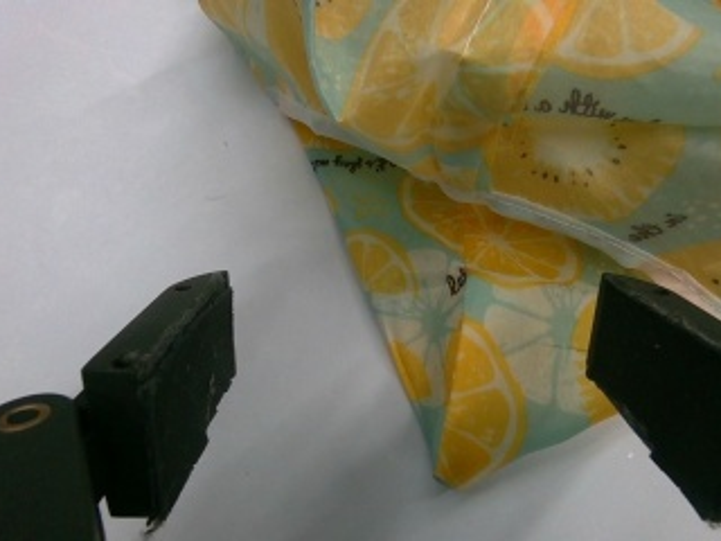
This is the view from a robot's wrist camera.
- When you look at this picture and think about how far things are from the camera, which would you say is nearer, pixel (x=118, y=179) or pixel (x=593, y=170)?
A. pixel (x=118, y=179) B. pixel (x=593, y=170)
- B
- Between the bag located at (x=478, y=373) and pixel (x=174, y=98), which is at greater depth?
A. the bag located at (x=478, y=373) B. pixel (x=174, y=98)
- B
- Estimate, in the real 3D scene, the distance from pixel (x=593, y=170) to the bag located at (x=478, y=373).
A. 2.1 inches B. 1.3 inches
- A
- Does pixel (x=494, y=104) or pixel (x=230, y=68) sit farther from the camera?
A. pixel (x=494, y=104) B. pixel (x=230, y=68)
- B
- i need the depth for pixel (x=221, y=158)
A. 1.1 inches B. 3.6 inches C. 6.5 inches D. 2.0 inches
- C
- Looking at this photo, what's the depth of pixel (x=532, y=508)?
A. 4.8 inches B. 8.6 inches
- A
